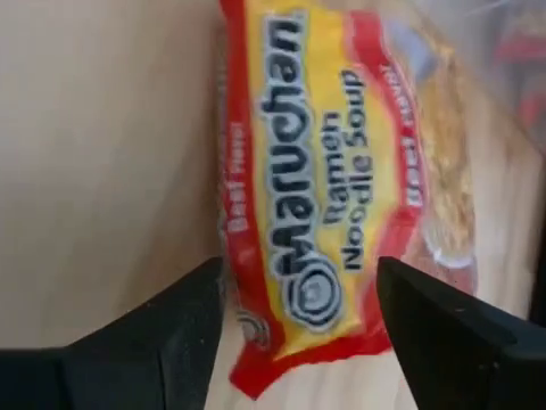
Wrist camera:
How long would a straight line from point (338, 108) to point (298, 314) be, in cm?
roughly 6.6 cm
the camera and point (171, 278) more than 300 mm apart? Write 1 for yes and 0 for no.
0
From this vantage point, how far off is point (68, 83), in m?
It's about 0.107 m away.
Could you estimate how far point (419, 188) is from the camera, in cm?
The camera is 13.7 cm from point (419, 188).
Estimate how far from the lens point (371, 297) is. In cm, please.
Approximately 11.8 cm.
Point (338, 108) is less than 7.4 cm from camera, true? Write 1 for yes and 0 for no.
0
